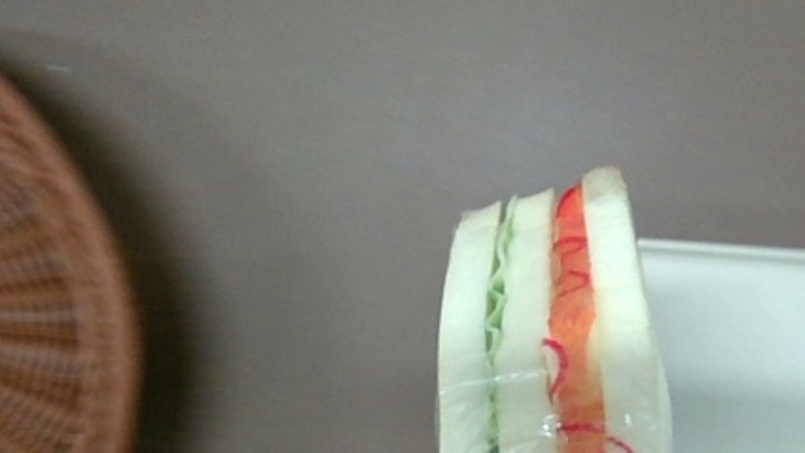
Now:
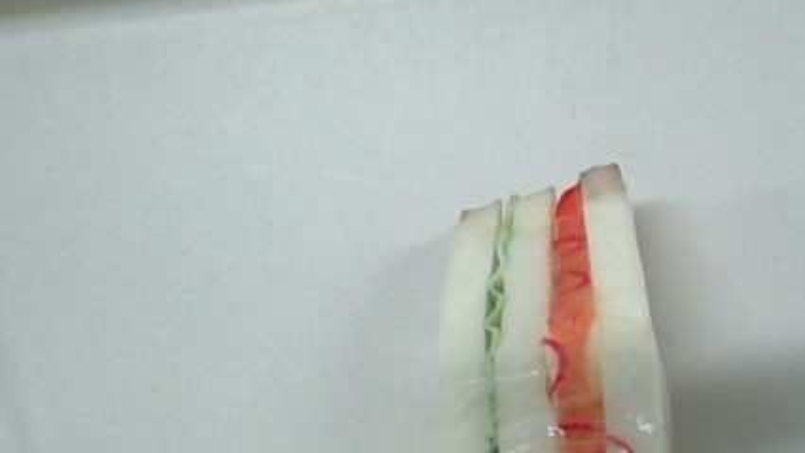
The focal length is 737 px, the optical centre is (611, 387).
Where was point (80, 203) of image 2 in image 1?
hidden
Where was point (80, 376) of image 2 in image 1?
out of view
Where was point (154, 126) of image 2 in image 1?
[669, 320]
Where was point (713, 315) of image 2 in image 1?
out of view
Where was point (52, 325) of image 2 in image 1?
hidden
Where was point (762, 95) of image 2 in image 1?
out of view
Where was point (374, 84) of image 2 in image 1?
out of view
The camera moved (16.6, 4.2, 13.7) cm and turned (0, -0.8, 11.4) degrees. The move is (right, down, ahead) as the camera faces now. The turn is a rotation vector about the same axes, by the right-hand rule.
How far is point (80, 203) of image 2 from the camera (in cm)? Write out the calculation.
Match in image 1: hidden, so can't triangulate
Estimated depth: about 22.6 cm
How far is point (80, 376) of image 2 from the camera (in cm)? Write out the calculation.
Match in image 1: out of view, so can't triangulate
Estimated depth: about 23.5 cm
